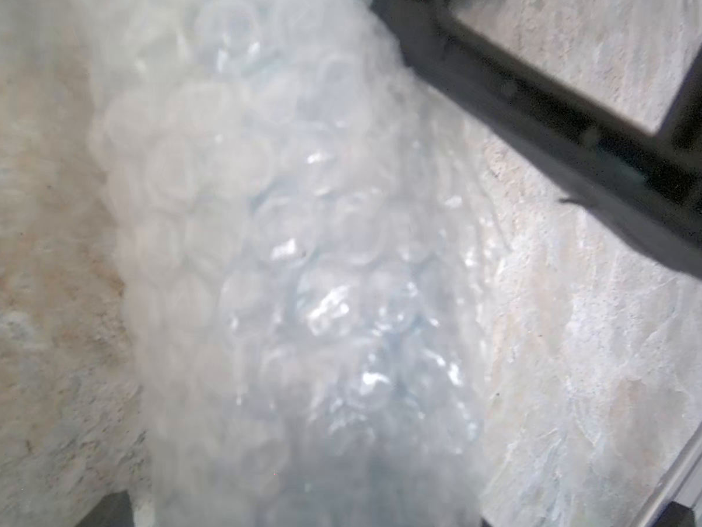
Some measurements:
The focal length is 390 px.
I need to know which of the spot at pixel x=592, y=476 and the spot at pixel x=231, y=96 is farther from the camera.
spot at pixel x=592, y=476
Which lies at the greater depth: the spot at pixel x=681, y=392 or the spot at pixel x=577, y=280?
spot at pixel x=681, y=392
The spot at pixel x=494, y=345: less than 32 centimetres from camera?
yep
